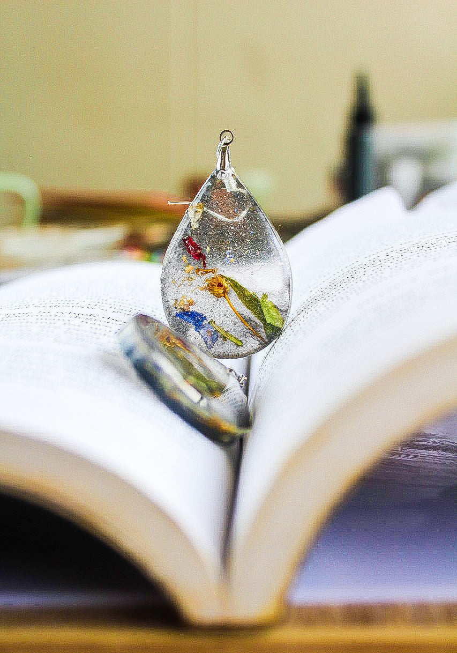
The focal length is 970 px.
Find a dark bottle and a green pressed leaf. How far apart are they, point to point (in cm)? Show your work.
Dark bottle: at (360, 144), depth ≈ 74.9 cm
Green pressed leaf: at (253, 306), depth ≈ 20.3 cm
Offset in the image plane ≈ 16.7 cm
Depth offset = 74.9 - 20.3 = 54.6 cm
Straight-line distance = sqrt(offset in the image plane^2 + depth offset^2) = sqrt(16.7^2 + 54.6^2) = 57.1 cm
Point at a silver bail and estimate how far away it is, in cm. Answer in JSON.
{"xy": [224, 150], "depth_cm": 20.2}
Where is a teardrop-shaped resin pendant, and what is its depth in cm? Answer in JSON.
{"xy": [226, 269], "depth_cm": 20.4}
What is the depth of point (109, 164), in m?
0.754
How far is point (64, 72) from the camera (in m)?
0.730
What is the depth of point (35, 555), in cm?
16.7
